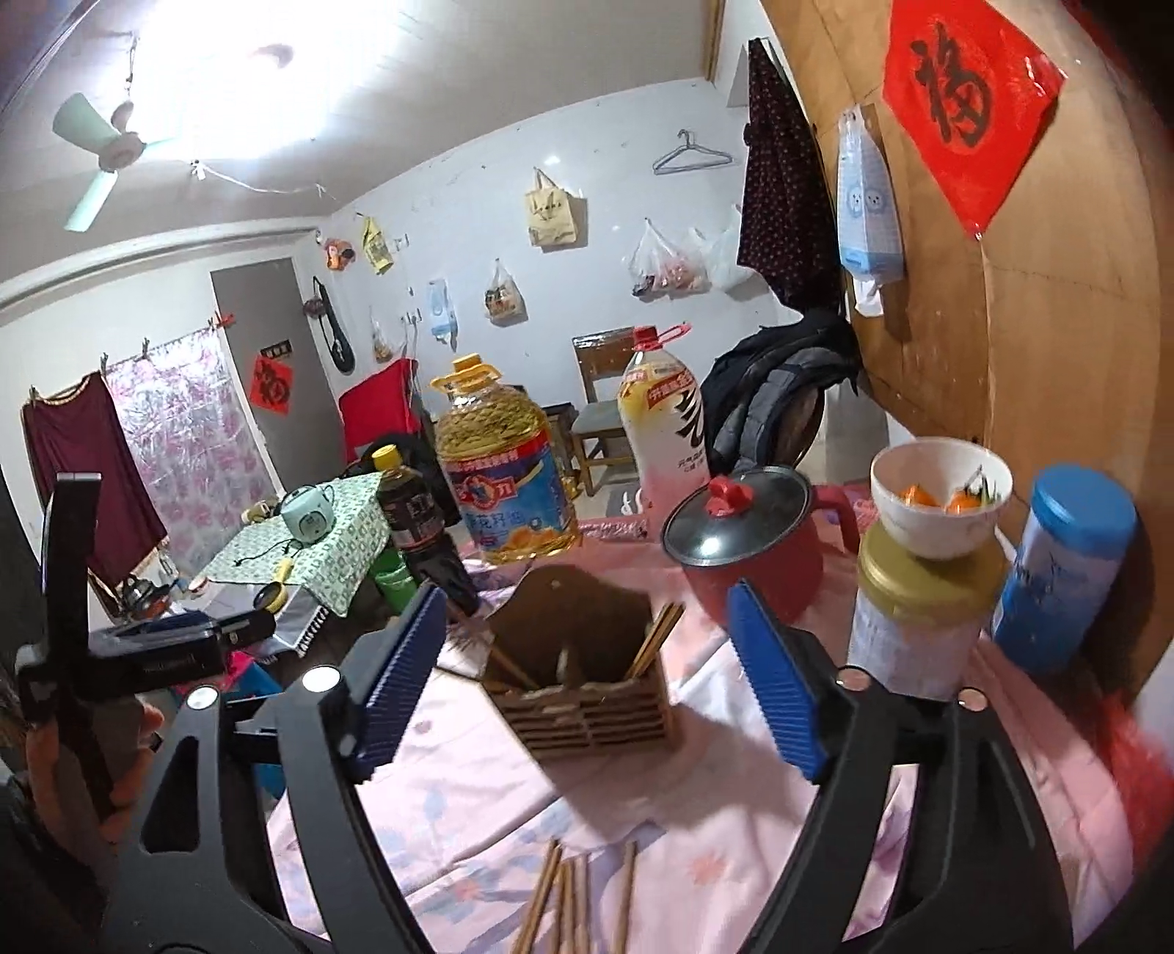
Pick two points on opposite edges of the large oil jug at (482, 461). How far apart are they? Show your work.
Actual size ≈ 15.6 cm
Opposite edges: (444, 473), (550, 442)
Size in pixels = √((550 - 444)² + (473 - 442)²) = 110 px
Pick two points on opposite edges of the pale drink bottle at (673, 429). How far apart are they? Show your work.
Actual size ≈ 9.3 cm
Opposite edges: (627, 437), (701, 425)
Size in pixels = √((701 - 627)² + (437 - 425)²) = 75 px
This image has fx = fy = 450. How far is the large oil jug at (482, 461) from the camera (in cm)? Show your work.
Distance from the camera = focal length · actual size / size in pixels = 450 · 15.6 / 110 = 63.8 cm
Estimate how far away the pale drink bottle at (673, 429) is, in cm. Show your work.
Distance from the camera = focal length · actual size / size in pixels = 450 · 9.3 / 75 = 55.8 cm
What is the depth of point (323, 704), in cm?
7.5
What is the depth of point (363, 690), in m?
0.085
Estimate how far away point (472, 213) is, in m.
2.294
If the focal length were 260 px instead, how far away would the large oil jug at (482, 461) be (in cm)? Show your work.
Distance from the camera = focal length · actual size / size in pixels = 260 · 15.6 / 110 = 36.9 cm
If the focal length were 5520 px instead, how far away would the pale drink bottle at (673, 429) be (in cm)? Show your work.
Distance from the camera = focal length · actual size / size in pixels = 5520 · 9.3 / 75 = 684.5 cm
